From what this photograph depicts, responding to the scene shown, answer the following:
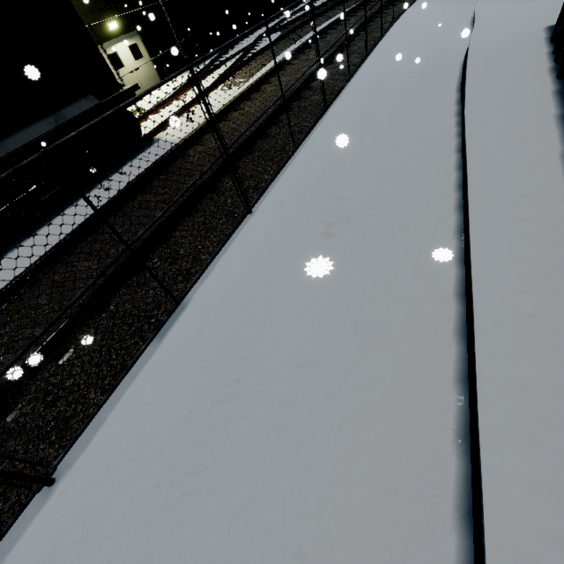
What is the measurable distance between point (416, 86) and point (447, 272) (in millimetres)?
6346

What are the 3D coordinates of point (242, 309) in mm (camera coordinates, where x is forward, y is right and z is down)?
(3457, -481, 340)

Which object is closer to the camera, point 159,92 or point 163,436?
point 163,436

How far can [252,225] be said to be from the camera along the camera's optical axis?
4605 millimetres

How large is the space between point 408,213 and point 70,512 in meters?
5.25

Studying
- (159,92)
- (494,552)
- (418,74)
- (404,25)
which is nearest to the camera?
(494,552)

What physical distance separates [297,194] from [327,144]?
1728 millimetres

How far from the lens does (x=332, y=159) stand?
5301mm

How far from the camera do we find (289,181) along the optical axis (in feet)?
17.2

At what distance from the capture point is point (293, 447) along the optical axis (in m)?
2.62

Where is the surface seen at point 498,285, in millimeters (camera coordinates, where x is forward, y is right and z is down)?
(2611, 2003, 37)

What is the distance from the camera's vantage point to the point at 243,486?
2533mm

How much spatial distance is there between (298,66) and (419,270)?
10.3m

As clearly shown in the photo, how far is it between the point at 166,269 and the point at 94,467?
2.50m

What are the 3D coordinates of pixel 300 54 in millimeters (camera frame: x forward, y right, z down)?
(11508, 737, -9296)

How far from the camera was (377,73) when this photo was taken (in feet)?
25.9

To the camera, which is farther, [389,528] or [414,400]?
[414,400]

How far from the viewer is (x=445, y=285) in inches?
130

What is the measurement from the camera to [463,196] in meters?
3.91

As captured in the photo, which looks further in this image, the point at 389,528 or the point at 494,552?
the point at 389,528

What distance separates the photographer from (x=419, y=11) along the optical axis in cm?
1150

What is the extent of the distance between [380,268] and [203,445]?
9.60 feet

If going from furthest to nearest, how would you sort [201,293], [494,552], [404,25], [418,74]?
[404,25] > [418,74] > [201,293] > [494,552]
